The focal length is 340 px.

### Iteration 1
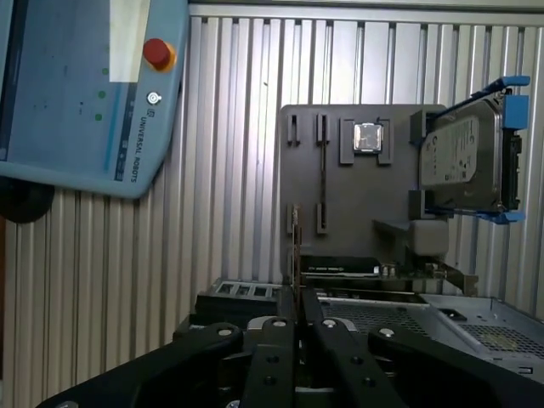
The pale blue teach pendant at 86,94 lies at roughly 0.408 m from the camera.

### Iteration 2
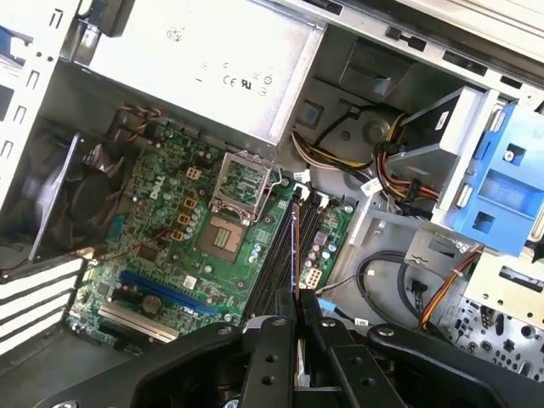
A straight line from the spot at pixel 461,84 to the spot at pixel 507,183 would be 0.067 m long.

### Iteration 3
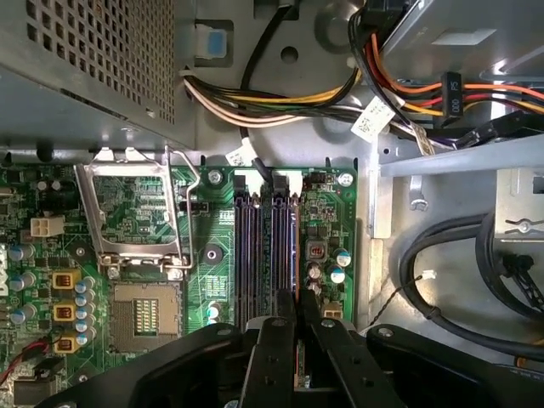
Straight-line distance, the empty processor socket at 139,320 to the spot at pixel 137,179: 0.080 m.
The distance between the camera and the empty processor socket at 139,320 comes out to 0.190 m.
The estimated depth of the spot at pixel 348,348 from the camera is 0.096 m.
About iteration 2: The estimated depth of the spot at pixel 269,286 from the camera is 0.351 m.
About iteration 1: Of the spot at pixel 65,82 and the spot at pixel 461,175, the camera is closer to the spot at pixel 461,175.

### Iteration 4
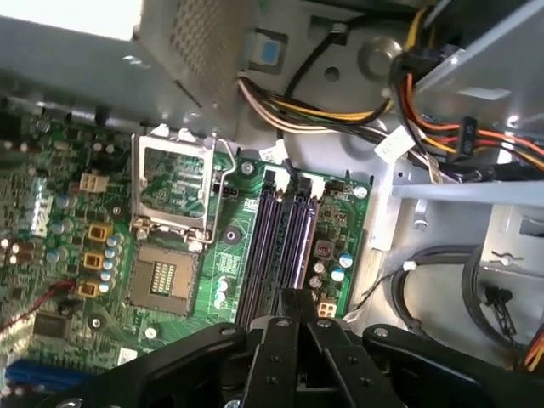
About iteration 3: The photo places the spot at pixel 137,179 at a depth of 0.185 m.
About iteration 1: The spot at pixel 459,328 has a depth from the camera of 0.310 m.
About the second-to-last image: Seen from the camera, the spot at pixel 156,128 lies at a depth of 0.132 m.
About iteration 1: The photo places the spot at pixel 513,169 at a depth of 0.272 m.
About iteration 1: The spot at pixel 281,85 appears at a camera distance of 0.427 m.
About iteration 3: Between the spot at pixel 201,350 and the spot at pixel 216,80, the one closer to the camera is the spot at pixel 201,350.
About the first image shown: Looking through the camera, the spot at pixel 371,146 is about 0.408 m away.
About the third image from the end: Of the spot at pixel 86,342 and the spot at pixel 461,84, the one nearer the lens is the spot at pixel 461,84.
